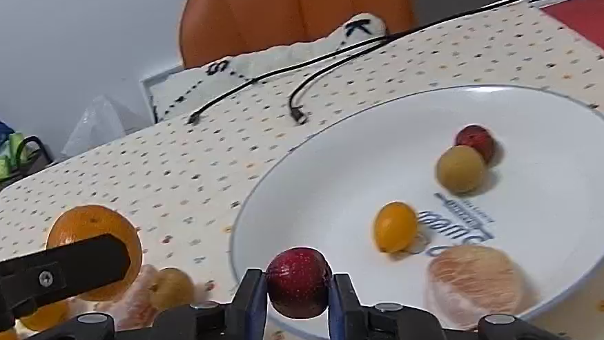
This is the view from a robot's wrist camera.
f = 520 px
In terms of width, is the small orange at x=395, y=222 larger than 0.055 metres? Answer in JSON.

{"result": false}

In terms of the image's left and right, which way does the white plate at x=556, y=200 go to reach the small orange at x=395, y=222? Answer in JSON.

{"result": "left"}

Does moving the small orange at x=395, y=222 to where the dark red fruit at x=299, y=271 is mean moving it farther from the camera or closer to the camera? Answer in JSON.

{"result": "closer"}

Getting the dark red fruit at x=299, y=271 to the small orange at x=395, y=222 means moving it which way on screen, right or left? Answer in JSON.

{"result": "right"}

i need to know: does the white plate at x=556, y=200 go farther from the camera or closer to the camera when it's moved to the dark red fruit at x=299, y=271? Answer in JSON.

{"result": "closer"}

